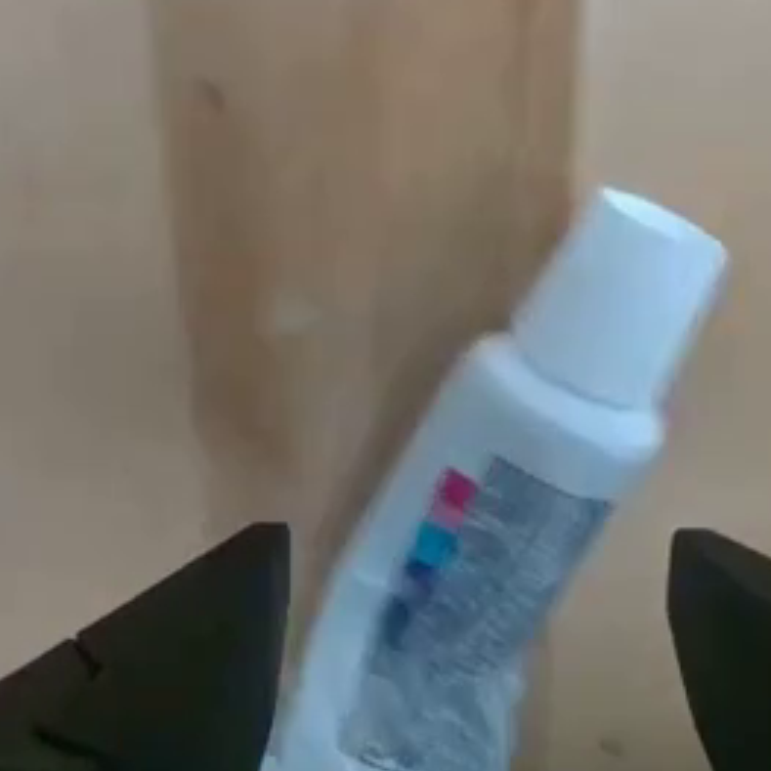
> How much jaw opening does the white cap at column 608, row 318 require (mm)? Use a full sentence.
The real-world width of the white cap at column 608, row 318 is close to 17 mm.
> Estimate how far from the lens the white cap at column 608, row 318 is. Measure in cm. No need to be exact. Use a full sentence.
From the viewpoint of this photo, the white cap at column 608, row 318 is 9 cm away.
